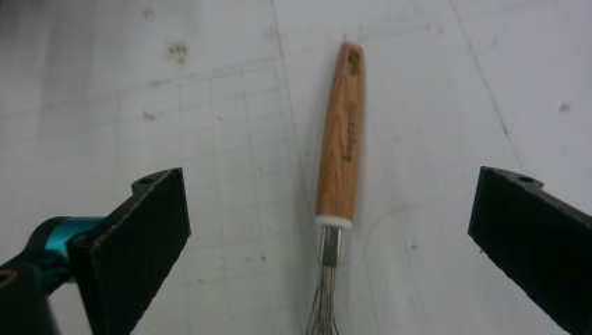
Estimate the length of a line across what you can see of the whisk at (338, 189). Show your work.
True size ≈ 2.1 cm
Opposite edges: (317, 187), (356, 191)
Size in pixels = sqrt((356 - 317)^2 + (191 - 187)^2) = 39 px
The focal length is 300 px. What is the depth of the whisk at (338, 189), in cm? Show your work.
Depth = focal length * true size / size in pixels = 300 * 2.1 / 39 = 16.2 cm
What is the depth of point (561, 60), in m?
0.191
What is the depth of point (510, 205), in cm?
7.7
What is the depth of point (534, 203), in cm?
7.1
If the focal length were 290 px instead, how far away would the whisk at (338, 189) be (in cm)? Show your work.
Depth = focal length * true size / size in pixels = 290 * 2.1 / 39 = 15.6 cm
